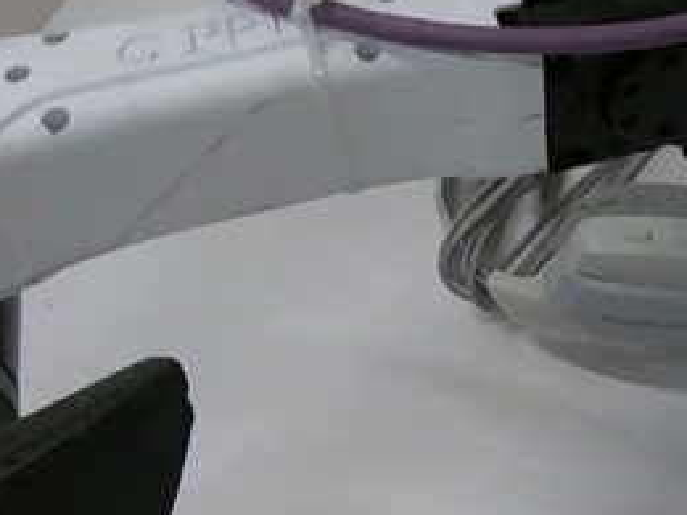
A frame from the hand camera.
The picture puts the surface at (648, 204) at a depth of 445 mm.
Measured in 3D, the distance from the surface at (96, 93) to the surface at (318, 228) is 377 mm.
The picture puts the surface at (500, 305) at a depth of 528 mm.
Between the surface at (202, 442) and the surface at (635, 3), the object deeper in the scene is the surface at (202, 442).
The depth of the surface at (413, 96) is 290 mm.
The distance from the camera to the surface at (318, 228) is 661 mm.
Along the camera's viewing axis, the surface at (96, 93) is 288 mm out.
